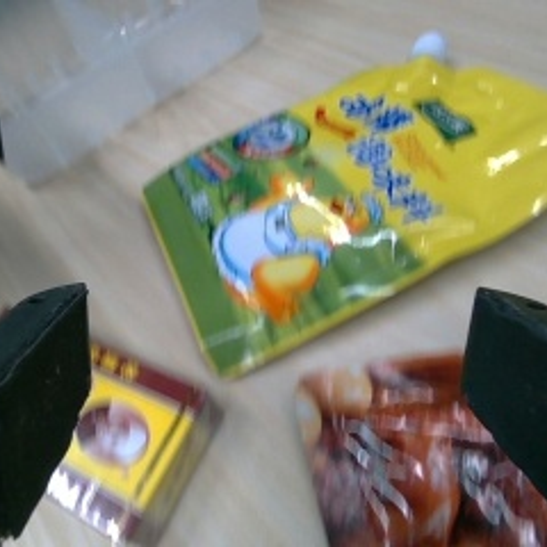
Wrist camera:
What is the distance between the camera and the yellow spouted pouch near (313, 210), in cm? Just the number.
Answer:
22.9
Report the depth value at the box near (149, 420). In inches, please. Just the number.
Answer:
7.3
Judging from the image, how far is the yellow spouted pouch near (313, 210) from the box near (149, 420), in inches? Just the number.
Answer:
4.6
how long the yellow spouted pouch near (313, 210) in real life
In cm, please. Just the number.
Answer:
20.3
